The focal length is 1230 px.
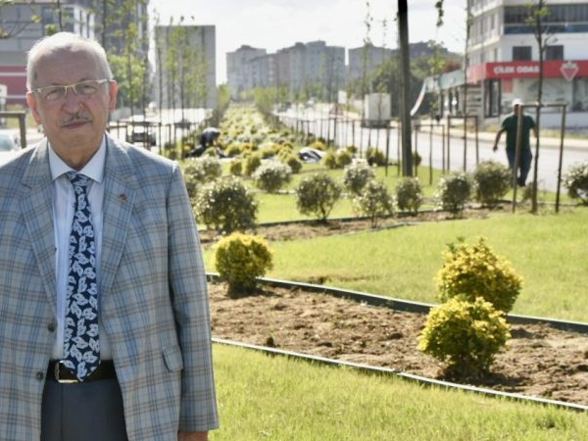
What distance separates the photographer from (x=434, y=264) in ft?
44.2

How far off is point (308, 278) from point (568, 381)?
518 cm

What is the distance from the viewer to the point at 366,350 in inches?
353

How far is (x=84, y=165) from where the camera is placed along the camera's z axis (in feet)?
10.8

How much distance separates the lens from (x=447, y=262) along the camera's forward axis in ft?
32.1

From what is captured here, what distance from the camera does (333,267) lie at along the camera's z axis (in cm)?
1359

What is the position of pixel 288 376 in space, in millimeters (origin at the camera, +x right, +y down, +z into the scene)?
(-34, 981, 7705)

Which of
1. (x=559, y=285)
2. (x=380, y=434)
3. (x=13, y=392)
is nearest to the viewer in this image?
(x=13, y=392)

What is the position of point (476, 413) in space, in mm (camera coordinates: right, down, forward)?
(995, 1048, 6685)

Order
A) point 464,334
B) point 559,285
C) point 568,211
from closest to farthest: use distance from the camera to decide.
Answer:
point 464,334, point 559,285, point 568,211

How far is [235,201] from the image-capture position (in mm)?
16168

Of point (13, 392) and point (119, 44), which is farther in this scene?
point (119, 44)

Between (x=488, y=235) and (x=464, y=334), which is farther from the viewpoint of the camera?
(x=488, y=235)

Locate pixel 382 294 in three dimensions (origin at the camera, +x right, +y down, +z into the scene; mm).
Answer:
(822, 686, 11414)

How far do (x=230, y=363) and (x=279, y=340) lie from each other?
1.30 m

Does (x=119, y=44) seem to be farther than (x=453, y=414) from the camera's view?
Yes

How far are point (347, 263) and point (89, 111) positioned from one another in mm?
10749

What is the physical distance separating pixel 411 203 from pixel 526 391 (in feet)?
42.3

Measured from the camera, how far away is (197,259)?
11.0ft

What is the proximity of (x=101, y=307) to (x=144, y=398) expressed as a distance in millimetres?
262

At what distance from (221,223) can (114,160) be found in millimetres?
13101

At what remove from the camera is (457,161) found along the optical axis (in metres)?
42.1

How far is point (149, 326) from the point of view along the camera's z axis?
3213mm
